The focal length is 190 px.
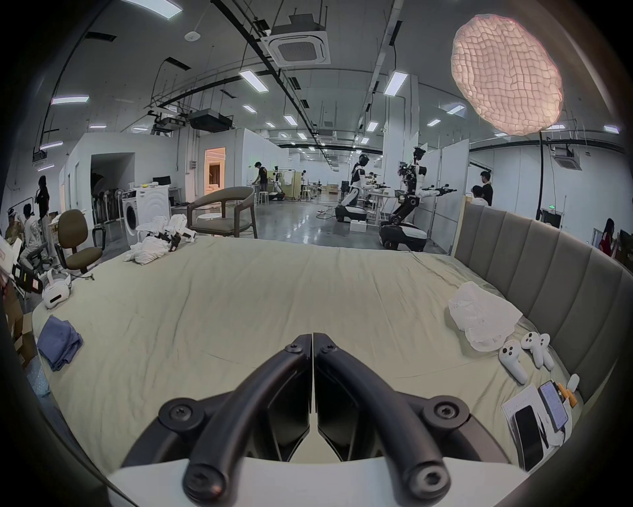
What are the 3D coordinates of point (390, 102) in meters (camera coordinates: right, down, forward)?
(2.346, -4.835, 4.420)

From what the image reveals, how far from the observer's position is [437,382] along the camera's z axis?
0.268 metres

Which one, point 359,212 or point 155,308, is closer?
point 155,308

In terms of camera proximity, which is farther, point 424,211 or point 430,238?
point 424,211

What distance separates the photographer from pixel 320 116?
6.551 metres

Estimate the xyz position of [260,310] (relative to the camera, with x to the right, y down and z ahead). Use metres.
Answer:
(-0.151, 0.151, 0.475)

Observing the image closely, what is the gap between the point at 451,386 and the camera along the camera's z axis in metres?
0.252

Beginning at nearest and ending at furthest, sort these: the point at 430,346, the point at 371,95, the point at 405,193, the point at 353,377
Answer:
the point at 353,377
the point at 430,346
the point at 405,193
the point at 371,95

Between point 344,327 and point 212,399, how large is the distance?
1.376 ft

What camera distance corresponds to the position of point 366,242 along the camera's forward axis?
2.888 m

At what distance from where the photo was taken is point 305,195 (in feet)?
23.694

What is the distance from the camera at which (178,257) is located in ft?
2.441

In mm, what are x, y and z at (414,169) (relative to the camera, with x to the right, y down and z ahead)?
(1322, -1135, 2146)

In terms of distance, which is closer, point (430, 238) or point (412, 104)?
point (430, 238)

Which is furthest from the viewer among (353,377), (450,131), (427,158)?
(450,131)

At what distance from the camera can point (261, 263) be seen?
0.751 meters

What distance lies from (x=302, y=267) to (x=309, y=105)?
320.01 inches

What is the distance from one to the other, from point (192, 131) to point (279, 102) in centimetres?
365.5

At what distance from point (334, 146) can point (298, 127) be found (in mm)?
1807

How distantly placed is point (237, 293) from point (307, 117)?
8492 millimetres

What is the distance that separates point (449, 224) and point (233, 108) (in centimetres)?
803.9

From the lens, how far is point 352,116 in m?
6.326

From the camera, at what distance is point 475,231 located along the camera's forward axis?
2.509 feet
